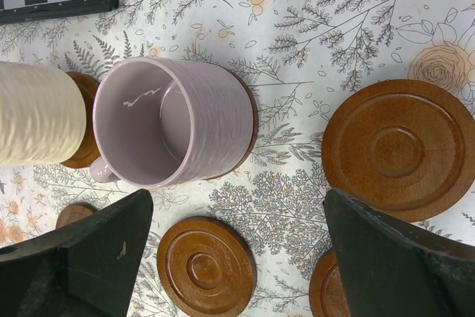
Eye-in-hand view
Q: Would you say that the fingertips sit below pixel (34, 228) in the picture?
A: No.
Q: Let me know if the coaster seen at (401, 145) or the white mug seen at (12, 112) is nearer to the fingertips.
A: The coaster.
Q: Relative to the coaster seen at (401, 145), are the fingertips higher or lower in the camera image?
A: Lower.
